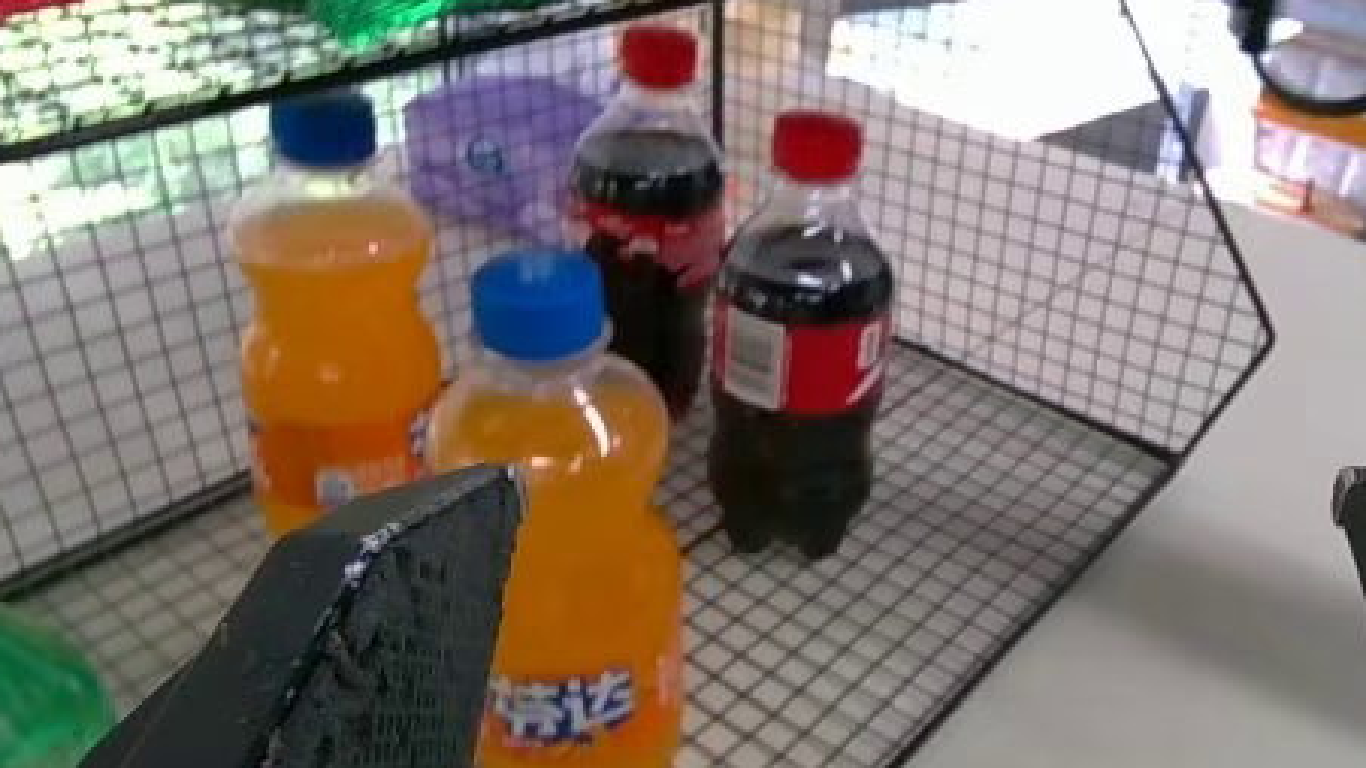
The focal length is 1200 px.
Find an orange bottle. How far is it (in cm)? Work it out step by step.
Position in the image: (327, 240)
Edge pixels: (255, 318), (417, 304)
Size in the image = sqrt((417 - 255)^2 + (318 - 304)^2) = 163 px
Real size ≈ 4.4 cm
Depth = focal length * real size / size in the image = 1200 * 4.4 / 163 = 32.4 cm
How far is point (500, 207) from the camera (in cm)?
59.2
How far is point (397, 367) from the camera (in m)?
0.355
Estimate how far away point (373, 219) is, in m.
0.335
